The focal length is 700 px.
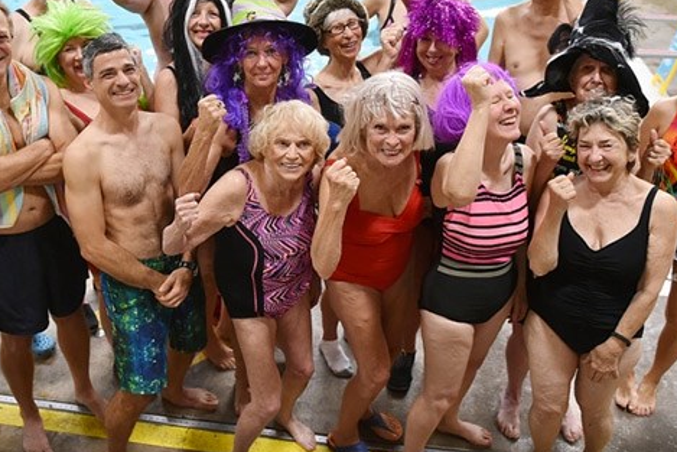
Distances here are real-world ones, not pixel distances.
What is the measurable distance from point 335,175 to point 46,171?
1.21 m

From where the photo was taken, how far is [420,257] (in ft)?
10.2

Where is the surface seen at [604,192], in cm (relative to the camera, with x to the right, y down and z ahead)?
(97, -12, 265)

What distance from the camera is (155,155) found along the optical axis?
274cm

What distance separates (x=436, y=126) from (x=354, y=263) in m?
0.63

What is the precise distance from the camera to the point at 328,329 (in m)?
3.83

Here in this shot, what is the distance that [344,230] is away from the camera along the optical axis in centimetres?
274

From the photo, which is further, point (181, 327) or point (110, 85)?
point (181, 327)

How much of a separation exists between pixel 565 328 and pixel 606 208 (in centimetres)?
49

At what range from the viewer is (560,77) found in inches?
118

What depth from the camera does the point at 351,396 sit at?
3.11 metres

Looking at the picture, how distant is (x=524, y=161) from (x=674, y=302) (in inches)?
48.1

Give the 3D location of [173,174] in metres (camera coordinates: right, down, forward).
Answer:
(-0.68, -0.21, 2.82)

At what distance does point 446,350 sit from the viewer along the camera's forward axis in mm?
2840

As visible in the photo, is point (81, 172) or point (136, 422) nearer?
point (81, 172)

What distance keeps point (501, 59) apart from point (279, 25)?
155 centimetres

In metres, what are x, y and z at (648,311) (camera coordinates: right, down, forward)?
(1.14, 0.31, 2.72)

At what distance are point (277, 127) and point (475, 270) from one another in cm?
95

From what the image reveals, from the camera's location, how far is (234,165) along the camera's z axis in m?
3.03

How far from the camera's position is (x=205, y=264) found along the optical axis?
10.3 ft
